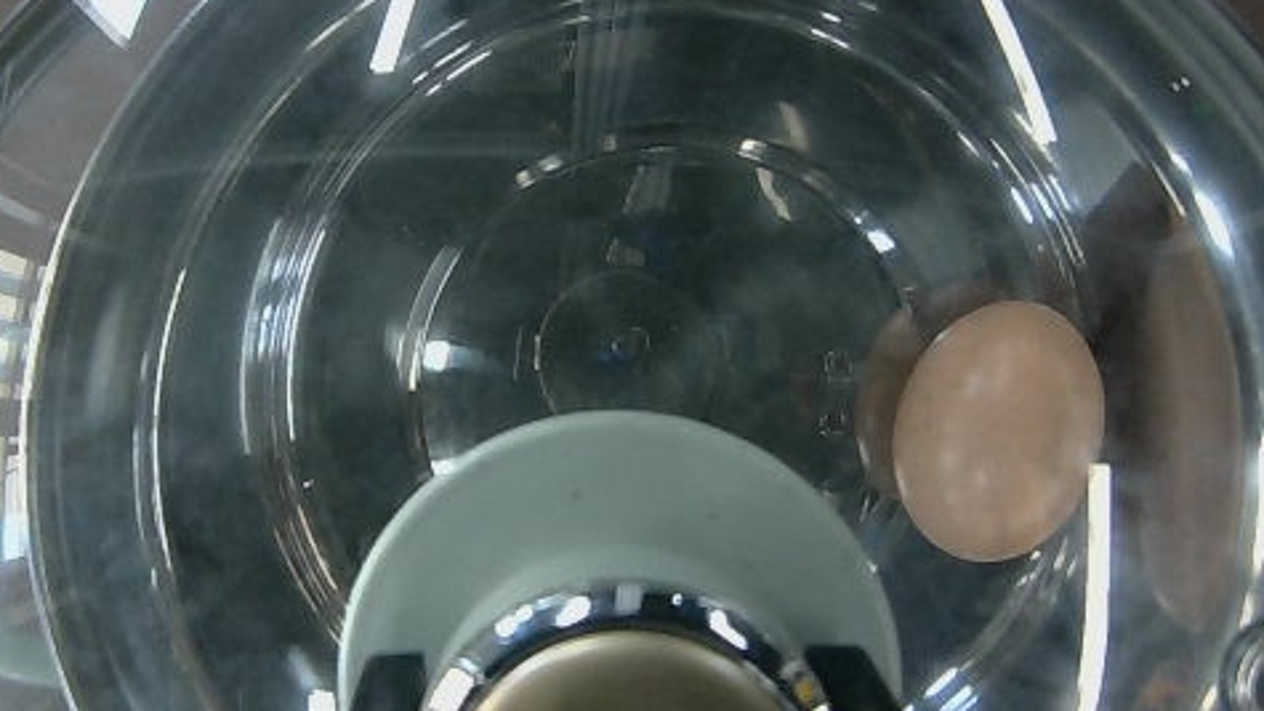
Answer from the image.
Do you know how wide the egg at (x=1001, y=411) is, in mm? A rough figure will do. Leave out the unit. 42
